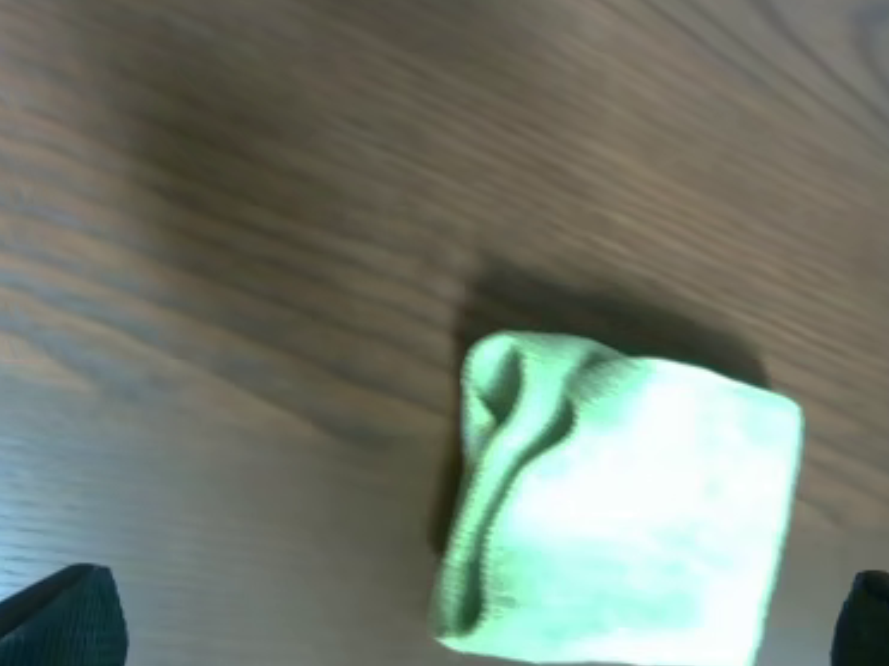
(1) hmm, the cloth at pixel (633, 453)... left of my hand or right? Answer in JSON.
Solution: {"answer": "right"}
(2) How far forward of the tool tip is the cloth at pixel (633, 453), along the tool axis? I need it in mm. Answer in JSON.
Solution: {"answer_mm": 158}
